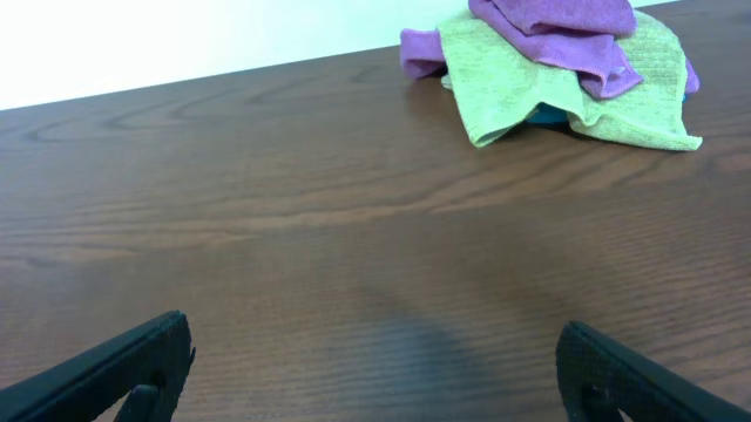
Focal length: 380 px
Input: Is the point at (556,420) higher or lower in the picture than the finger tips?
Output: In the picture, the point at (556,420) appears lower than the finger tips.
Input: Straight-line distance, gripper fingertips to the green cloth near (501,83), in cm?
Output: Around 32.7cm to the green cloth.
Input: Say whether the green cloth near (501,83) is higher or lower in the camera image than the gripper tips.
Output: In the camera image, the green cloth near (501,83) appears higher than the gripper tips.
